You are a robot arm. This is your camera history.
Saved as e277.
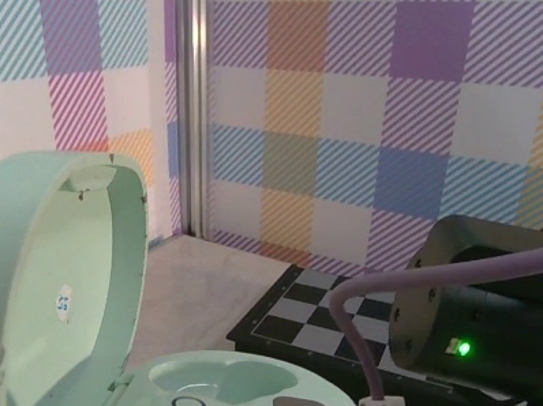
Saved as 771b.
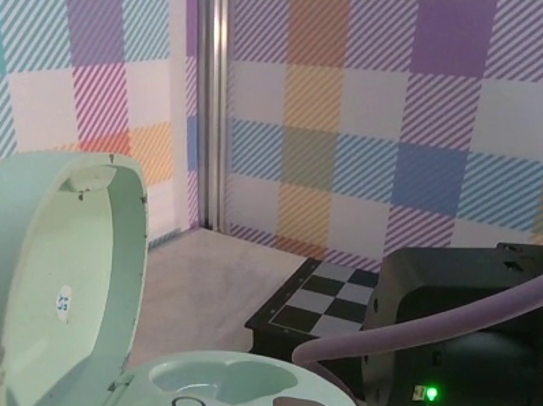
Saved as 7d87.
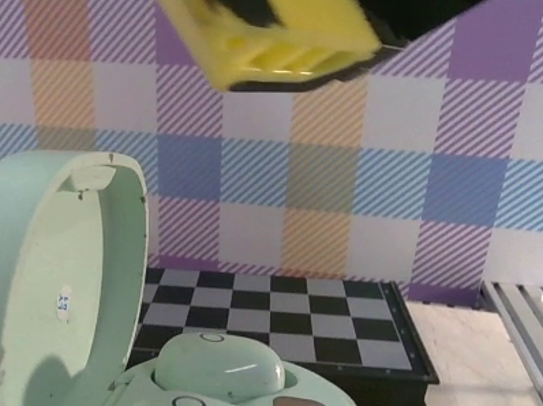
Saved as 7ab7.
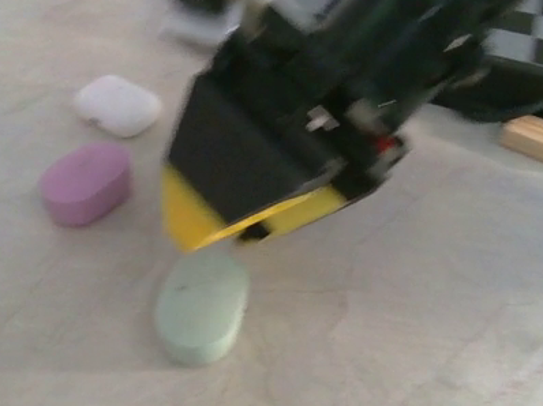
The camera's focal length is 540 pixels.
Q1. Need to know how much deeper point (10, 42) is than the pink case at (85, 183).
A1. By about 15.4 cm.

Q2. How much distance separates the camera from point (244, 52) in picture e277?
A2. Estimated at 79.3 cm.

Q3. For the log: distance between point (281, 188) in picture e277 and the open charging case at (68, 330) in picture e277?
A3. They're about 74.2 cm apart.

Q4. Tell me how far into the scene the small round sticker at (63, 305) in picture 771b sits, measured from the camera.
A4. Approximately 8.1 cm.

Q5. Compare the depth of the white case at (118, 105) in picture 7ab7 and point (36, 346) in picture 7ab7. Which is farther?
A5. The white case at (118, 105) in picture 7ab7 is more distant.

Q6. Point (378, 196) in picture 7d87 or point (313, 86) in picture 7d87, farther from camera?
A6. Looks like point (378, 196) in picture 7d87.

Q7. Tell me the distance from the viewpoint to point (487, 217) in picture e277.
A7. Point (487, 217) in picture e277 sits about 69.0 cm away.

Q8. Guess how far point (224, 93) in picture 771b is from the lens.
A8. 84.2 cm.

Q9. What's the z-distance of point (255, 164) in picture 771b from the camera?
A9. I'd say 86.1 cm.

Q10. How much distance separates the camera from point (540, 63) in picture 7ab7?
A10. It's 40.9 cm away.

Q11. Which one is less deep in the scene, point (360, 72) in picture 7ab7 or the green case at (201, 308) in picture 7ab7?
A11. Point (360, 72) in picture 7ab7, by the look of it.

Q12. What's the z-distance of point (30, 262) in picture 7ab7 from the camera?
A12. Somewhere near 29.6 cm.

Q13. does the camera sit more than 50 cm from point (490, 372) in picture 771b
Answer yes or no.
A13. no

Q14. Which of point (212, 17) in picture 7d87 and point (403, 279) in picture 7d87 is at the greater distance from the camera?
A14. Probably point (403, 279) in picture 7d87.

